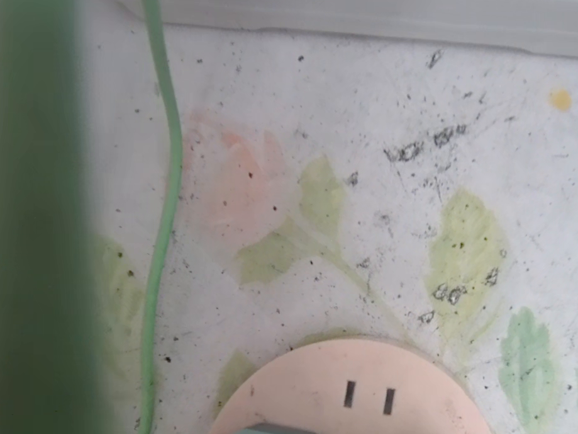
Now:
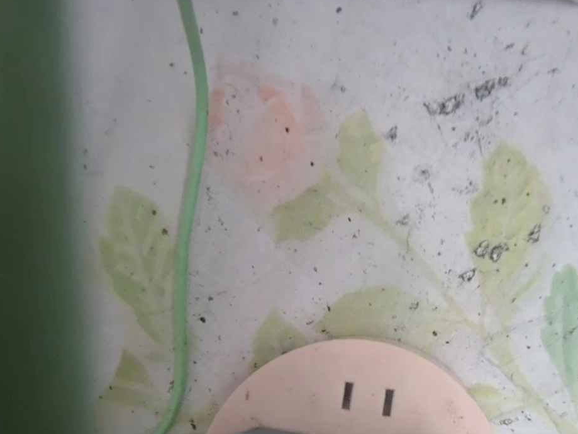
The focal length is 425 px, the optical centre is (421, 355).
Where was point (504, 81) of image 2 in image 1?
[462, 129]
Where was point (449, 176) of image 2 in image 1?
[409, 221]
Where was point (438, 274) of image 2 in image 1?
[398, 316]
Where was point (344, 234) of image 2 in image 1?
[306, 276]
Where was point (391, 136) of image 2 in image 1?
[352, 182]
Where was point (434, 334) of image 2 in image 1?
hidden
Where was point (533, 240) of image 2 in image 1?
[490, 283]
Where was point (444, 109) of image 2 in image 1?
[404, 156]
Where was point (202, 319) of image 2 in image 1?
[168, 359]
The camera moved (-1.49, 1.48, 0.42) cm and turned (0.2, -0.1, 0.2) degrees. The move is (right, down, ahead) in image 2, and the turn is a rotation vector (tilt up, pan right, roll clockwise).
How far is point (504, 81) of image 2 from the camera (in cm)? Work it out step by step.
Match in image 1: (462, 129)
Lens distortion: small, but non-square pixels can throw off triangulation
Depth ~ 15.5 cm
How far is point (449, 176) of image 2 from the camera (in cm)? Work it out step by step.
Match in image 1: (409, 221)
Lens distortion: small, but non-square pixels can throw off triangulation
Depth ~ 15.6 cm
